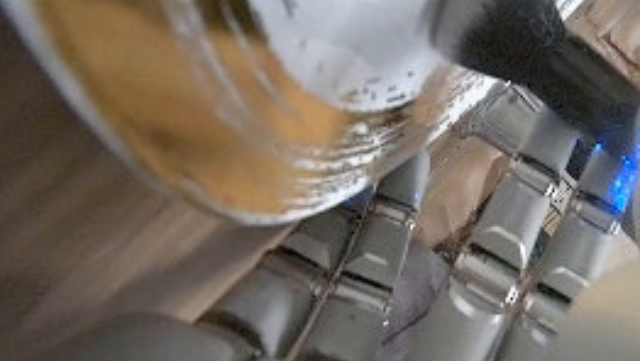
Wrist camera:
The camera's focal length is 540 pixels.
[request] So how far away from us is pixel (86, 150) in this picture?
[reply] It's 84 millimeters away.
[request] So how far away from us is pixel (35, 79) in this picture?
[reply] It's 70 millimeters away.
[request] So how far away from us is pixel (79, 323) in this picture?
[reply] It's 121 millimeters away.
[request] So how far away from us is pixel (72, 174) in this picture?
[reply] It's 86 millimeters away.
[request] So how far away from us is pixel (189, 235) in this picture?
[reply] It's 130 millimeters away.
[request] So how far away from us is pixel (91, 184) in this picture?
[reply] It's 91 millimeters away.
